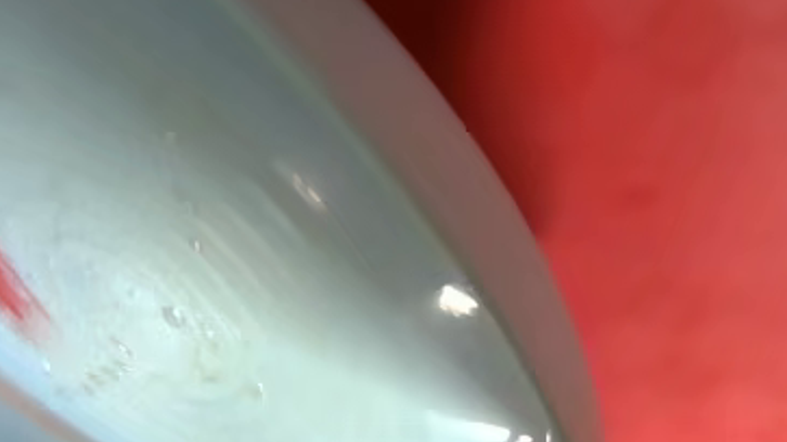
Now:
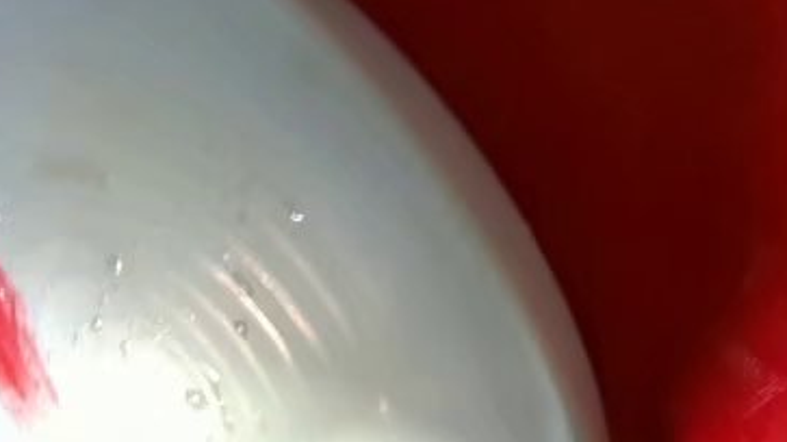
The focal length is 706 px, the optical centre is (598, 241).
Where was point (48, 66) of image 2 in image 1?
out of view
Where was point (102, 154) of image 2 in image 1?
out of view
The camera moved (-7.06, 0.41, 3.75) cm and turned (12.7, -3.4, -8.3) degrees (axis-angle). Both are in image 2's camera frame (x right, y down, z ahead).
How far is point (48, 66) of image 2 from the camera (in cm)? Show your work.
In image 1: out of view, so can't triangulate
Depth: about 9.9 cm
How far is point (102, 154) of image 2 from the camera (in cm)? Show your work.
In image 1: out of view, so can't triangulate
Depth: about 10.2 cm
